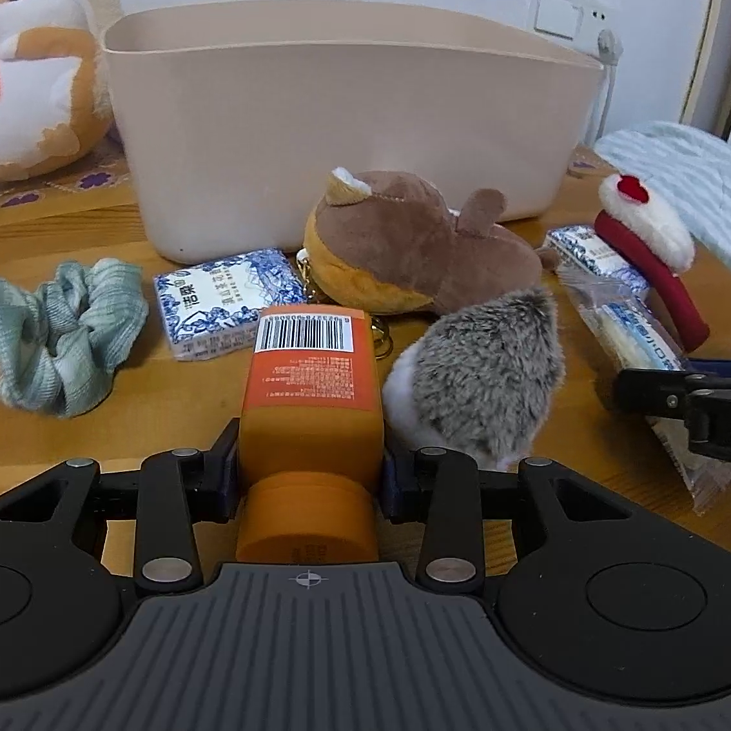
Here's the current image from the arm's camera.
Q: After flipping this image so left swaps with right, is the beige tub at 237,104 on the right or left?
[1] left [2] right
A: 2
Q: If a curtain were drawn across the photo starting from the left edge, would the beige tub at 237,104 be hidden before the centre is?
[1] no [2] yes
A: 2
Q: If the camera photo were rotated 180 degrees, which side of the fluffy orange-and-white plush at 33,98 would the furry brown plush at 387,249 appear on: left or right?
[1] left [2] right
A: 1
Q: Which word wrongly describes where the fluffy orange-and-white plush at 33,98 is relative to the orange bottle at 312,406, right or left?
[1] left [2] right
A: 2
